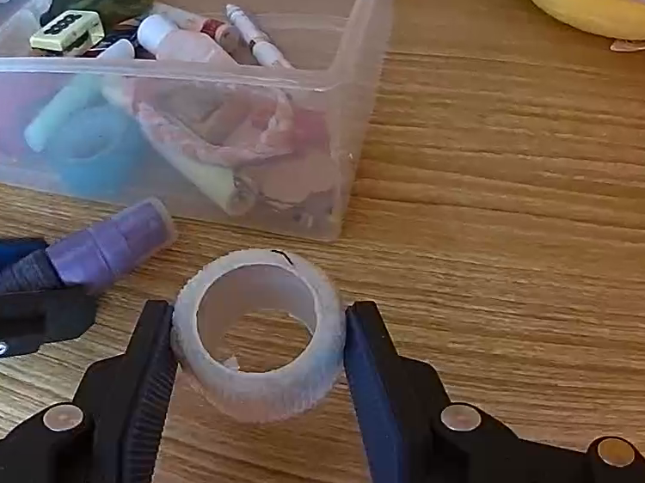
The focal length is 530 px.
Advising a photographer using on-camera flash on two matching objects: which risks being overexposed, the white cap seen at (157, 26) or the white tape roll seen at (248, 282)?
(A) the white tape roll
(B) the white cap
Answer:
A
Rotating the picture 90 degrees counterclockwise, which would sit farther right, the white cap seen at (157, 26) or the white tape roll?
(A) the white cap
(B) the white tape roll
Answer:
B
If the photo is trimmed a little at a time from the bottom, which of the white cap seen at (157, 26) or the white tape roll gets cut off first?
(A) the white cap
(B) the white tape roll
Answer:
B
